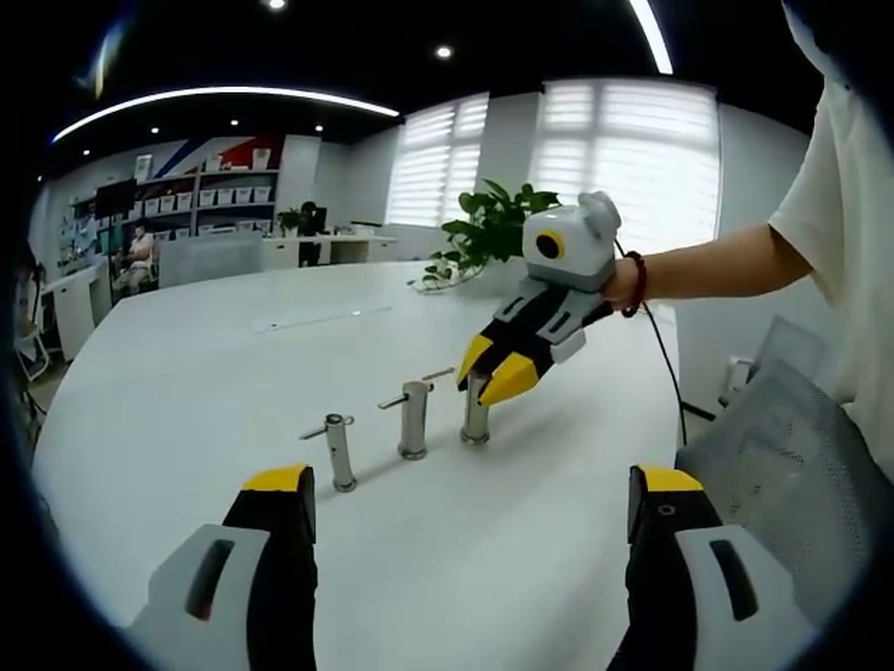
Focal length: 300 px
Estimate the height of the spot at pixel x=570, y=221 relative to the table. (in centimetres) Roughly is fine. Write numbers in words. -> twenty centimetres
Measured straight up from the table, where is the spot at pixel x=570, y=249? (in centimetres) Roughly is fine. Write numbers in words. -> eighteen centimetres
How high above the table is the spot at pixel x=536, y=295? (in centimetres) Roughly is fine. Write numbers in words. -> thirteen centimetres
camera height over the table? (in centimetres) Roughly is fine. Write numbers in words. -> eighteen centimetres
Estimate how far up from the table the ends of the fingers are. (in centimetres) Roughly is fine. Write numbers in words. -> eight centimetres
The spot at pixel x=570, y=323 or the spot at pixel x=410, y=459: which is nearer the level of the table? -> the spot at pixel x=410, y=459
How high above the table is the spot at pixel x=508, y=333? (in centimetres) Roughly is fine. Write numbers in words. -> ten centimetres
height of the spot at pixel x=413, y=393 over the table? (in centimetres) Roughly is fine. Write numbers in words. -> six centimetres
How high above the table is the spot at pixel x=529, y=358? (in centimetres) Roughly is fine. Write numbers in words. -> ten centimetres
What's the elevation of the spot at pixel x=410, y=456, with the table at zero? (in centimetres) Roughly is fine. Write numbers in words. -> zero centimetres
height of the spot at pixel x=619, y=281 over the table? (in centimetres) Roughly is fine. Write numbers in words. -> sixteen centimetres
